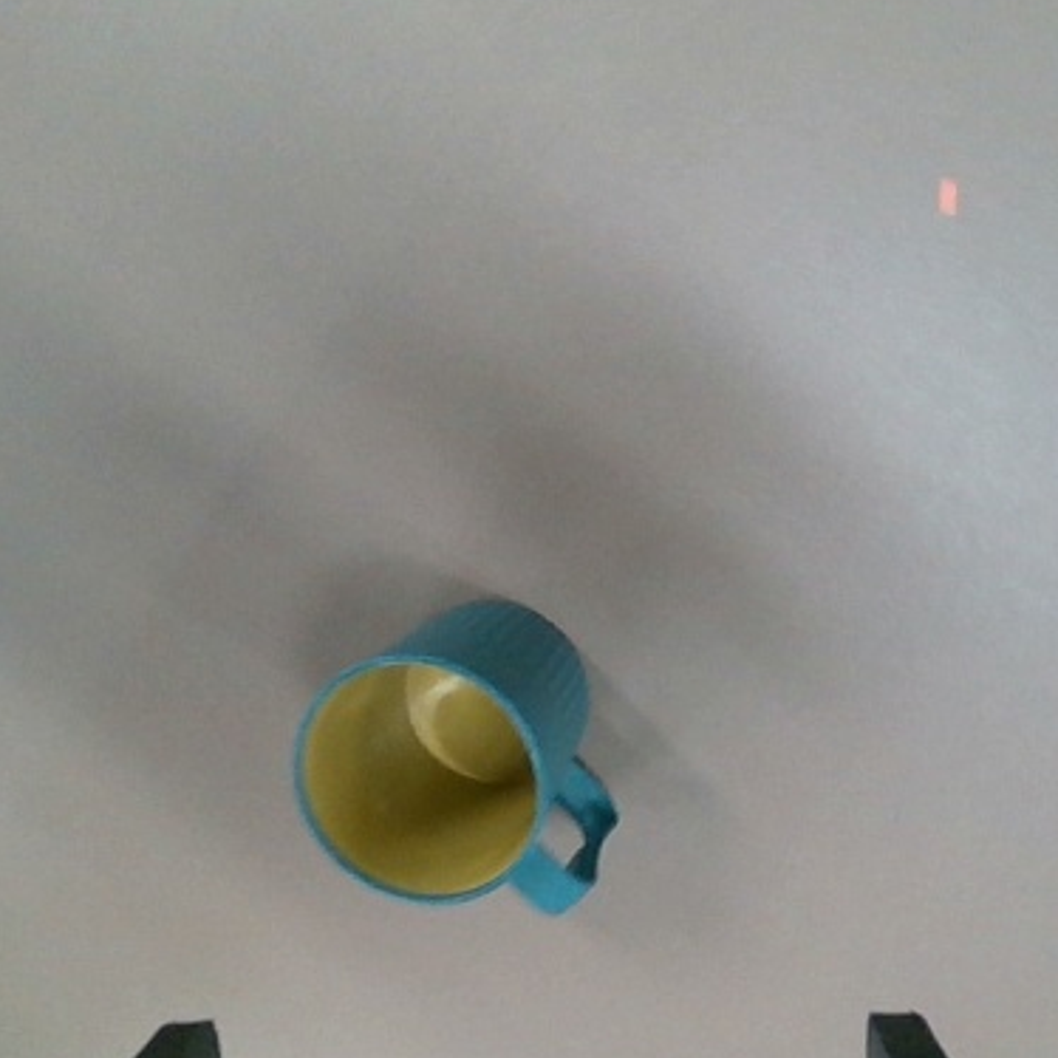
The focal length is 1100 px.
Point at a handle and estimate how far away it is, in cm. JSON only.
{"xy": [550, 886], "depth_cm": 35.2}
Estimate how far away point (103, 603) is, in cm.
44.4
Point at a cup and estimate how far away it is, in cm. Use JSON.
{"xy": [437, 745], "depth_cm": 42.7}
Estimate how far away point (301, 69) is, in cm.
38.3
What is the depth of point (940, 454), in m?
0.378
